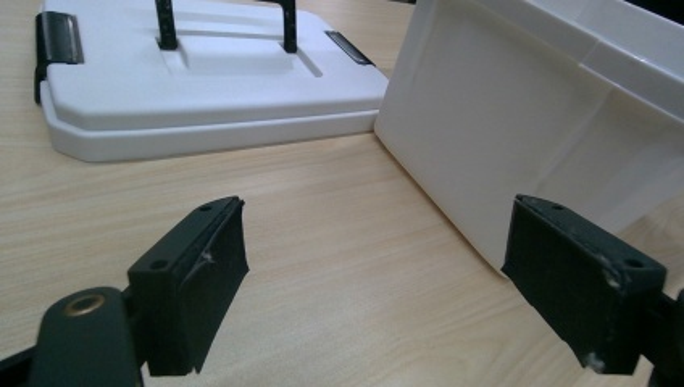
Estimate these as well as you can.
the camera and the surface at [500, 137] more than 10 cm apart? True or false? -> True
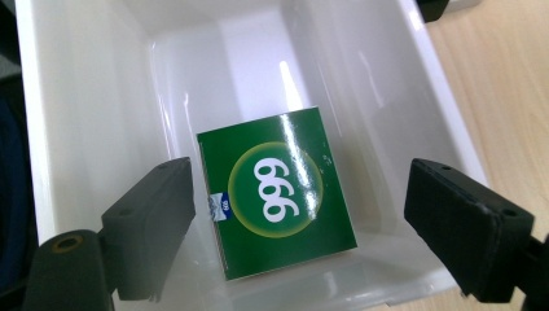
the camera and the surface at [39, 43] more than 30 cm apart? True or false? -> False
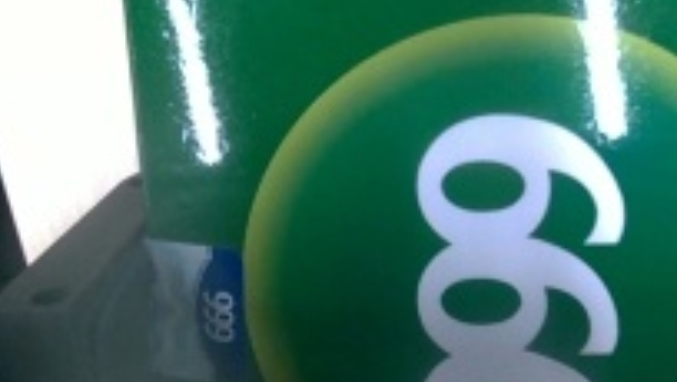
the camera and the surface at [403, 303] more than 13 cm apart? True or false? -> False
